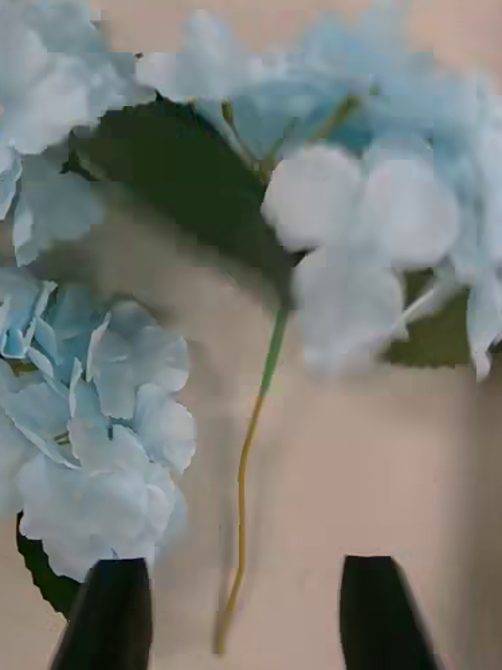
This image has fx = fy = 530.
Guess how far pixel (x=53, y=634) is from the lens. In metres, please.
0.298 metres.
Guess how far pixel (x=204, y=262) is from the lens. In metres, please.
0.261 metres.
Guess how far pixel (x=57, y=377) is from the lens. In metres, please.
0.205 metres.
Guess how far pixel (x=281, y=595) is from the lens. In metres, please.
0.283 metres.
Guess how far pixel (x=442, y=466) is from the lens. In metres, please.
0.266 metres.
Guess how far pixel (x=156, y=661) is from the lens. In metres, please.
0.295 metres.
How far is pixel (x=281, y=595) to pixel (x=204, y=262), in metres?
0.179 metres.
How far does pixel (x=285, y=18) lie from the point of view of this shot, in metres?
0.240 metres.
